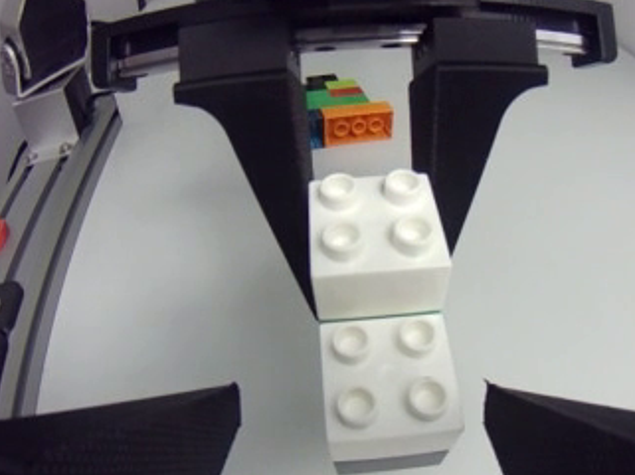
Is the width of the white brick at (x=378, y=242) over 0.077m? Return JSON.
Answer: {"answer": false}
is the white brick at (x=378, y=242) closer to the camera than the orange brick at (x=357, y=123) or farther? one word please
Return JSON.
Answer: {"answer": "closer"}
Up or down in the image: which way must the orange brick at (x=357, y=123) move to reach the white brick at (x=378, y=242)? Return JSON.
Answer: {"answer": "down"}
